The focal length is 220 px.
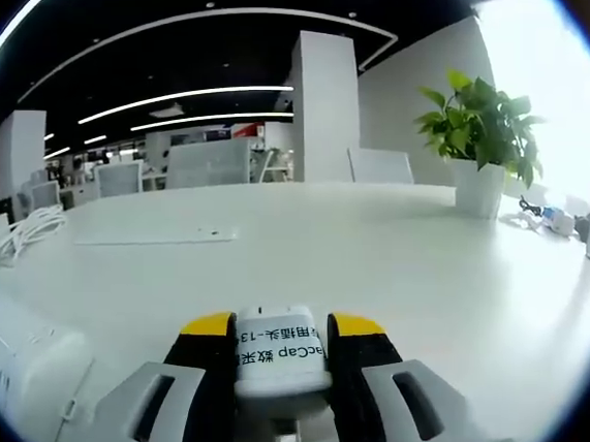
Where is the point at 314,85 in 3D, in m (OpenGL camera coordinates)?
(0.239, 1.522, -2.110)

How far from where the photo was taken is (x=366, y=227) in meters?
0.329

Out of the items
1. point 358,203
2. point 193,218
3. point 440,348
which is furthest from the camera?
point 358,203

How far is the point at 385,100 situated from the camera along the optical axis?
239.3cm

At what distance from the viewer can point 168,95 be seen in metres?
3.112

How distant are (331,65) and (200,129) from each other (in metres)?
2.876

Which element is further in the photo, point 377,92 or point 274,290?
point 377,92

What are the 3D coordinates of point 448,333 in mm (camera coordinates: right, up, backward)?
(111, -79, -112)

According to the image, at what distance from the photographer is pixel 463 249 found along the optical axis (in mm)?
243

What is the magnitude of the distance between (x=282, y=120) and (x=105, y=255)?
4.378 metres

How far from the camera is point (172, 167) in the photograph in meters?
0.976

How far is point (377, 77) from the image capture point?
7.981ft

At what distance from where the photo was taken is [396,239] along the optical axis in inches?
11.14

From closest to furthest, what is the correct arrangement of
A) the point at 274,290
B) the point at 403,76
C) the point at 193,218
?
the point at 274,290
the point at 193,218
the point at 403,76

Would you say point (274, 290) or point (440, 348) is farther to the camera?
point (274, 290)

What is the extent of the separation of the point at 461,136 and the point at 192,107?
458.5 centimetres

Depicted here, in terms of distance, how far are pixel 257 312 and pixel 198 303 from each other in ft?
0.265

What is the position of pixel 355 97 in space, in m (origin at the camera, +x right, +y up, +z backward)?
(0.729, 1.438, -2.198)

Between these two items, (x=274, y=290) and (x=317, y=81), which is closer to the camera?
(x=274, y=290)

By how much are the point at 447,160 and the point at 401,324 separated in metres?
0.462

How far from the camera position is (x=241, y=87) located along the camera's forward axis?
3.428 metres

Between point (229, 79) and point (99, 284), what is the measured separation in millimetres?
4023

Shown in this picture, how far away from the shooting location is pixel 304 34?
193.8cm
